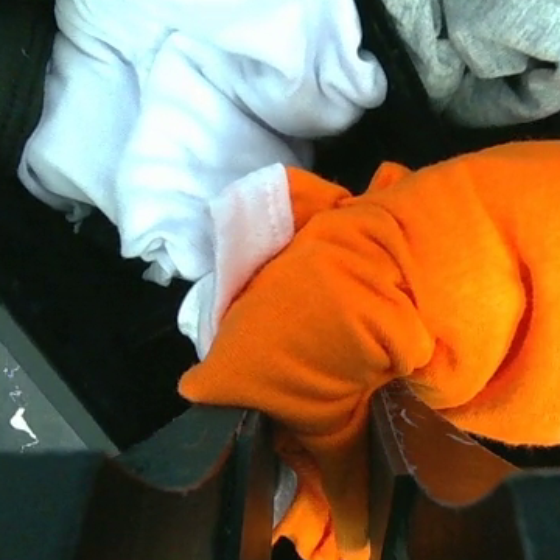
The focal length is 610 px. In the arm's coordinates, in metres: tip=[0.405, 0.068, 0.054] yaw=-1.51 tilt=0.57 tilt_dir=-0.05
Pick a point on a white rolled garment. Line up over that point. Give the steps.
White rolled garment: pixel (199, 70)
Spot straight below the gripper: (325, 356)
Error right in the image ≈ -0.027 m
Error up in the image ≈ 0.067 m
Image right, in the arm's axes = (cos(yaw), sin(yaw)) = (cos(-1.51), sin(-1.51)) = (0.061, -0.998)
Image up, in the arm's axes = (-sin(yaw), cos(yaw)) = (0.998, 0.061)
Move = error right × image right + error up × image up = -0.027 × (0.061, -0.998) + 0.067 × (0.998, 0.061) = (0.065, 0.031) m
New position = tip + move = (0.405, 0.068) + (0.065, 0.031) = (0.470, 0.099) m
Length of the move = √(0.065² + 0.031²) = 0.072 m
Lined up to begin with (within 0.02 m)? 0.072 ≥ 0.02, so no
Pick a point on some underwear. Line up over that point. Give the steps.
Underwear: pixel (487, 288)
Spot straight below the gripper: (325, 356)
Error right in the image ≈ 0.026 m
Error up in the image ≈ 0.029 m
Image right, in the arm's axes = (cos(yaw), sin(yaw)) = (cos(-1.51), sin(-1.51)) = (0.061, -0.998)
Image up, in the arm's axes = (-sin(yaw), cos(yaw)) = (0.998, 0.061)
Move = error right × image right + error up × image up = 0.026 × (0.061, -0.998) + 0.029 × (0.998, 0.061) = (0.031, -0.024) m
New position = tip + move = (0.405, 0.068) + (0.031, -0.024) = (0.436, 0.044) m
Length of the move = √(0.031² + (-0.024)²) = 0.039 m
Lined up to begin with (within 0.02 m)? 0.039 ≥ 0.02, so no
